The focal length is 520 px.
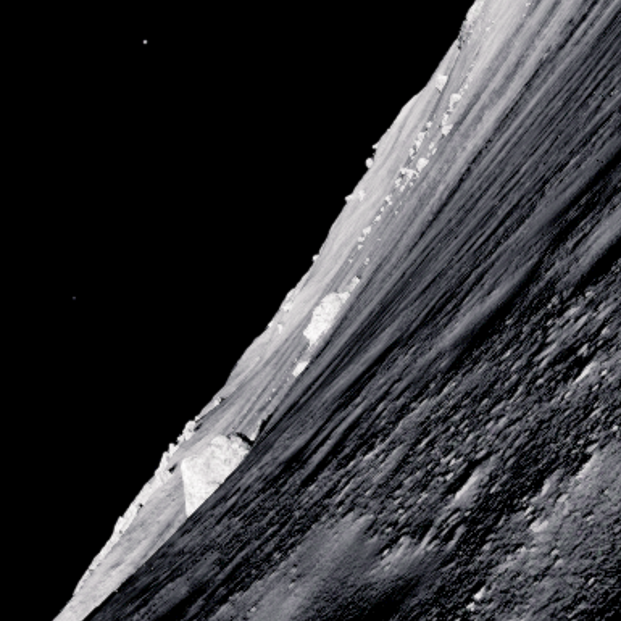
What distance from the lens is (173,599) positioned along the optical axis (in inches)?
226

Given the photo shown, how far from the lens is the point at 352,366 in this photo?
933 centimetres

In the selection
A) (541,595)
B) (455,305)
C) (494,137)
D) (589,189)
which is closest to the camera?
(541,595)

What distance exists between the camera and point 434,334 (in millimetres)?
5085

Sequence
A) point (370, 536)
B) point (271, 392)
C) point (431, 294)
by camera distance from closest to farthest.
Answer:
1. point (370, 536)
2. point (431, 294)
3. point (271, 392)

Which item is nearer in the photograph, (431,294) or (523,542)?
(523,542)

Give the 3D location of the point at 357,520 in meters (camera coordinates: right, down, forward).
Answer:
(0.24, 1.14, 2.70)

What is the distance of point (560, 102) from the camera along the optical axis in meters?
13.8

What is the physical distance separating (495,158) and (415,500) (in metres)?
21.3

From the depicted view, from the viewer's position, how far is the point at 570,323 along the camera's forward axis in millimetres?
2407

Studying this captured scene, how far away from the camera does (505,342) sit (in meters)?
2.99

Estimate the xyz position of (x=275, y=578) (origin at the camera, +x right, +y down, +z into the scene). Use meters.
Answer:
(-0.23, 1.68, 3.03)

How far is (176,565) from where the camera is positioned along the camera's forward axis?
26.2 feet

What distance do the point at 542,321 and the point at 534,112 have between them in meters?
20.5

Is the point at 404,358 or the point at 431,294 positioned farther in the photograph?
the point at 431,294

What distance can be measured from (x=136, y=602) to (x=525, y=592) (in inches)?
333

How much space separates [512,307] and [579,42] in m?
28.0

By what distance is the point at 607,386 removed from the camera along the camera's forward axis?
67.7 inches

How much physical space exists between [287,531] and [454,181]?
35.7 m

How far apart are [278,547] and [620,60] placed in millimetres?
9559

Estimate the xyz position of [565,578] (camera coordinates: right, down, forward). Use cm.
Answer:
(56, 61, 116)

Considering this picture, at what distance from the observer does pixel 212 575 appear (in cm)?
515

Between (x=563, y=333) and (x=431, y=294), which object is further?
(x=431, y=294)
